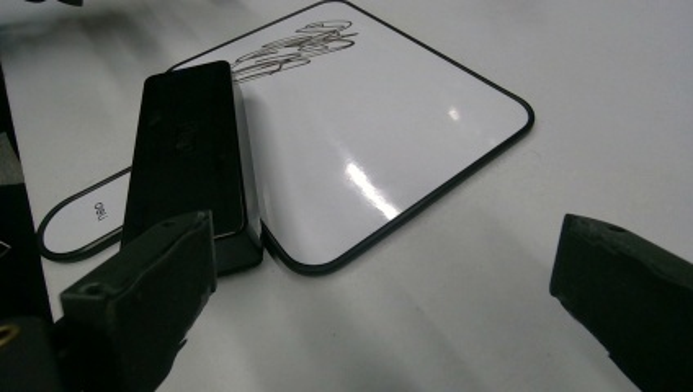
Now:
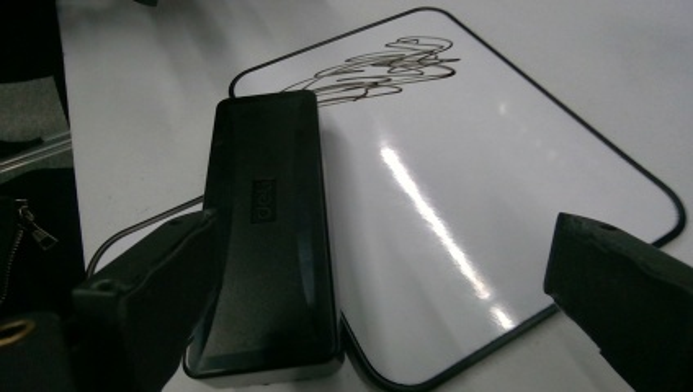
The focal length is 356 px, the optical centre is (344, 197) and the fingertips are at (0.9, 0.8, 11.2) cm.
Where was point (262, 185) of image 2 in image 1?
[184, 129]
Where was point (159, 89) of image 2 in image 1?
[97, 90]
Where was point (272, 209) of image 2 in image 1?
[192, 145]
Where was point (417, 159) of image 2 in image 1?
[324, 108]
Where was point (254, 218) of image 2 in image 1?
[176, 151]
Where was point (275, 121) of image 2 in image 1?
[194, 85]
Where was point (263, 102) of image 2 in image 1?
[184, 73]
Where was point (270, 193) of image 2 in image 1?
[191, 135]
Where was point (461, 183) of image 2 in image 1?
[359, 119]
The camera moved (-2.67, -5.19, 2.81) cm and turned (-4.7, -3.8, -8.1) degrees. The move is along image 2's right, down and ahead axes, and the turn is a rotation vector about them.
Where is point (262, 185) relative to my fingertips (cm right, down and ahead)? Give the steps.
Match in image 1: (184, 129)
Lens distortion: small
Without the rotation = (184, 129) rotated by (4.7, 3.8, 8.1) degrees = (221, 80)
Parallax in y = 80 − 185 = -105 px
Pixels from centre = 80 − 197 = -117 px
Depth = (focal length × move down − pixels from centre × move ahead) / parallax = (356 × (-5.19) − (-117) × 2.81) / (-105) = (-1847.64 − (-328.77)) / (-105) = -1518.87 / (-105) = 14.5 cm
Right of the camera = (x − centre x) × depth / focal length = (262 − 344) × 14.5 / 356 = -3.3 cm
Down from the camera = (y − centre y) × depth / focal length = (185 − 197) × 14.5 / 356 = -0.5 cm
Offset = (right, down, depth) − fingertips = (-3.3, -0.5, 14.5) − (0.9, 0.8, 11.2) = (-4.2, -1.3, 3.3) cm
Between the fingers? no
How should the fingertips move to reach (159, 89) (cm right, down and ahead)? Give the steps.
Match in image 1: (97, 90)
Lens distortion: small
Without the rotation = (97, 90) rotated by (4.7, 3.8, 8.1) degrees = (142, 30)
Parallax in y = 30 − 89 = -59 px
Pixels from centre = 30 − 197 = -167 px
Depth = (focal length × move down − pixels from centre × move ahead) / parallax = (356 × (-5.19) − (-167) × 2.81) / (-59) = (-1847.64 − (-469.27)) / (-59) = -1378.37 / (-59) = 23.4 cm
Right of the camera ≈ -12.3 cm
Down from the camera ≈ -7.2 cm
Offset = (right, down, depth) − fingertips = (-12.3, -7.2, 23.4) − (0.9, 0.8, 11.2) = (-13.2, -8.0, 12.2) cm
Between the fingers? no
